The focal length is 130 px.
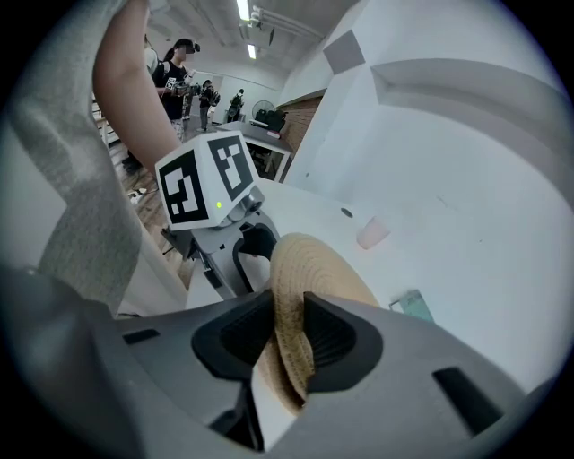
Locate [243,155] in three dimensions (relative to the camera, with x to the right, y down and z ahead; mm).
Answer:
(-44, -70, 125)

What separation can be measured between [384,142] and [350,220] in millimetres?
425

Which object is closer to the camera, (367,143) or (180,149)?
(180,149)

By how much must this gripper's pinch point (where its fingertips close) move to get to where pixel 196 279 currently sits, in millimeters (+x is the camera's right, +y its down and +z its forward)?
(-132, 31, 70)

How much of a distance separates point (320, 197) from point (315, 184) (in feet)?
0.969

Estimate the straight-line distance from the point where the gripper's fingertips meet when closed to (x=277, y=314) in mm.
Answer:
22

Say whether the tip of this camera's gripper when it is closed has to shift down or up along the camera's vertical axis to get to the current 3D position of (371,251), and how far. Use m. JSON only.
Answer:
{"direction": "down", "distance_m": 0.045}

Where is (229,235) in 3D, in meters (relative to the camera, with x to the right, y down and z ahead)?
(-0.058, 0.011, 0.128)

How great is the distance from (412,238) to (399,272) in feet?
0.436

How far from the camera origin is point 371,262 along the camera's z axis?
0.390 meters

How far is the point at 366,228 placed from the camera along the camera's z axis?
1.370 ft

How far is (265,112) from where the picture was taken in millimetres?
3961

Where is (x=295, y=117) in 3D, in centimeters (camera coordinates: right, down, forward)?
(14.4, -189.4, 204.0)

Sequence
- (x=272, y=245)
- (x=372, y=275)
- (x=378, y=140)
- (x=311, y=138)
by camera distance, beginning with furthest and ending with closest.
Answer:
(x=311, y=138), (x=378, y=140), (x=372, y=275), (x=272, y=245)

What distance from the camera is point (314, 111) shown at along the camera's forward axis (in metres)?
1.365

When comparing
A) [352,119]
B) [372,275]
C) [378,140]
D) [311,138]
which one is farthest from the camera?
[311,138]

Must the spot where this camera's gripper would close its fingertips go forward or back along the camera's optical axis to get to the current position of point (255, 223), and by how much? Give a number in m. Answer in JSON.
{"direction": "forward", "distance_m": 0.068}

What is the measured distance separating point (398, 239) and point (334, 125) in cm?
65.3

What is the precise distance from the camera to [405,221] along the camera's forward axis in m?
0.407

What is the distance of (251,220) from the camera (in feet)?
0.559

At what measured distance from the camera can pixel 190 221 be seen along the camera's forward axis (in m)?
0.093

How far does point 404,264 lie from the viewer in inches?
15.21

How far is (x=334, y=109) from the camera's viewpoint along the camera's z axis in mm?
612

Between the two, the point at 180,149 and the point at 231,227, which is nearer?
the point at 180,149

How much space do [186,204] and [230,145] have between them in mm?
62

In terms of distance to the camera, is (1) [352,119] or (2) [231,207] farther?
(1) [352,119]

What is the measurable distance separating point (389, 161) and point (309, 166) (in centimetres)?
44.4
